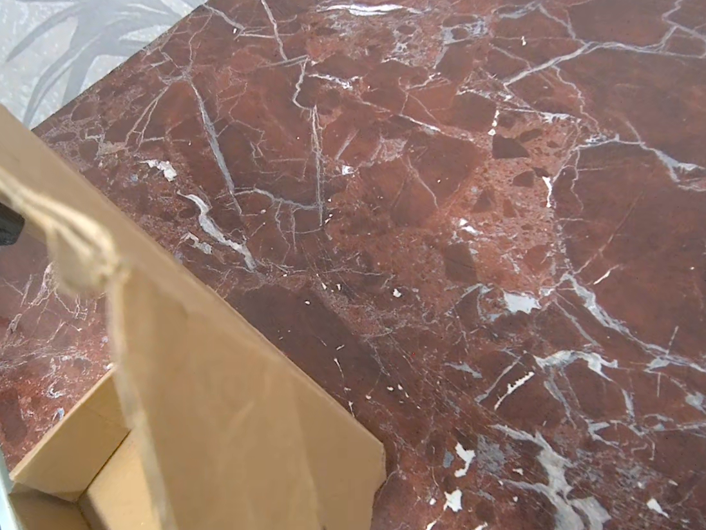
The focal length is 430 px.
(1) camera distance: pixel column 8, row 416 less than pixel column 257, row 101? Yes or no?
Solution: Yes.
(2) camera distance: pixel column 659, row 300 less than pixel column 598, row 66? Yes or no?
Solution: Yes.
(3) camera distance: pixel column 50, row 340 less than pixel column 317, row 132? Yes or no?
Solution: Yes.
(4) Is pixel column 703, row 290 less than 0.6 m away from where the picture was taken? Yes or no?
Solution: Yes.
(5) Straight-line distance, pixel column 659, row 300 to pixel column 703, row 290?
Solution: 0.024 m or so.
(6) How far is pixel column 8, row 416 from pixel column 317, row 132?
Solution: Straight line: 0.345 m.
